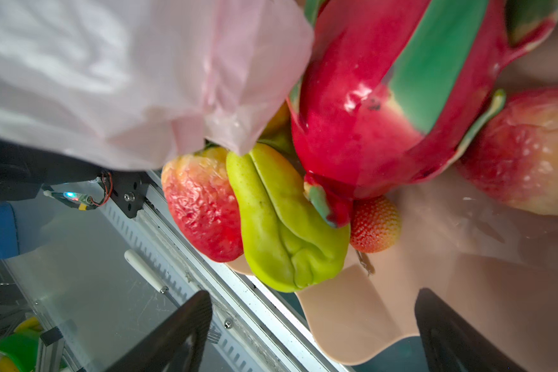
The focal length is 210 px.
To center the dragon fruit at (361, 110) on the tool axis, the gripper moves 2 cm right and 7 cm up.
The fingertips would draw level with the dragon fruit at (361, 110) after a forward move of 2 cm.
